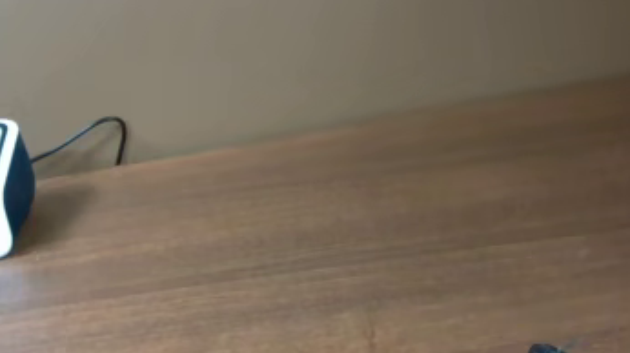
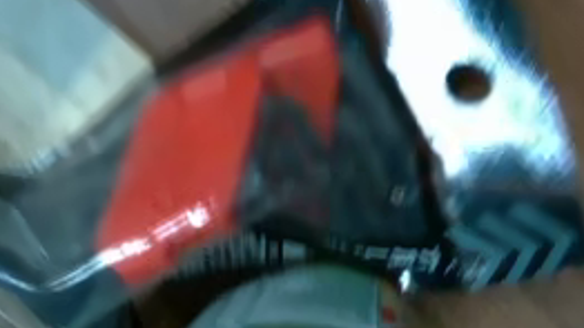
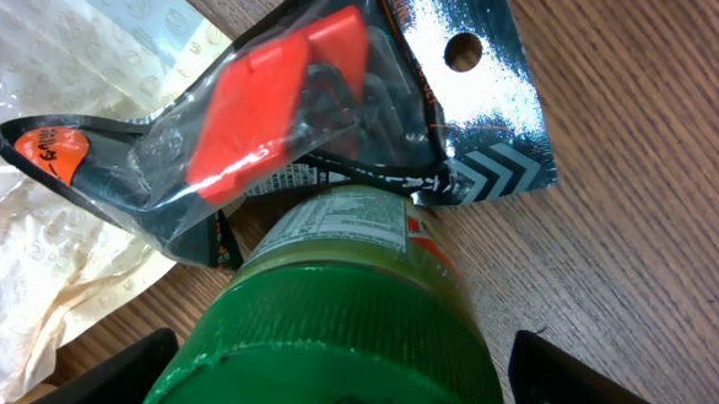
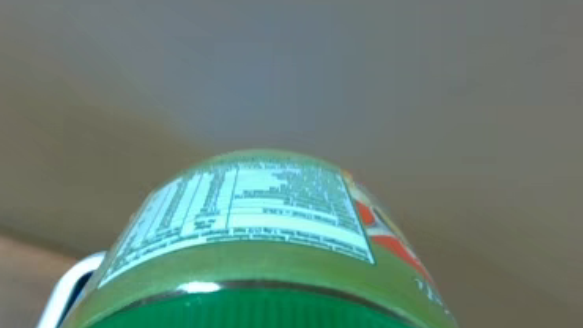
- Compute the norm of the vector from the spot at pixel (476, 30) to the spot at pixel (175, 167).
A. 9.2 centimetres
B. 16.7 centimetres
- B
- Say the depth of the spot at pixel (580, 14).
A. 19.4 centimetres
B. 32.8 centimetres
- A
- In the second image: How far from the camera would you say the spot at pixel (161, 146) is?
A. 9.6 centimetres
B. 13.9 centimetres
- B
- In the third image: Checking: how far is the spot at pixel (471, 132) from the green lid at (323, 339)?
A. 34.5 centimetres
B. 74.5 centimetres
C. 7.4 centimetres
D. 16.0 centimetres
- C
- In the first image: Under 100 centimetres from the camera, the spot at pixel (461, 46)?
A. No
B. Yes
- B
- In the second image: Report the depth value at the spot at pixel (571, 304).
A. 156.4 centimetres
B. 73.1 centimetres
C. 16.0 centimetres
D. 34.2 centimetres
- C
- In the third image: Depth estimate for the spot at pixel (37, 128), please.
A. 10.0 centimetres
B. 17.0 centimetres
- A
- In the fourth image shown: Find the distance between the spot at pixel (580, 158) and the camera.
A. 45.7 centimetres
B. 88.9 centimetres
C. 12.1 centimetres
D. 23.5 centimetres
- D
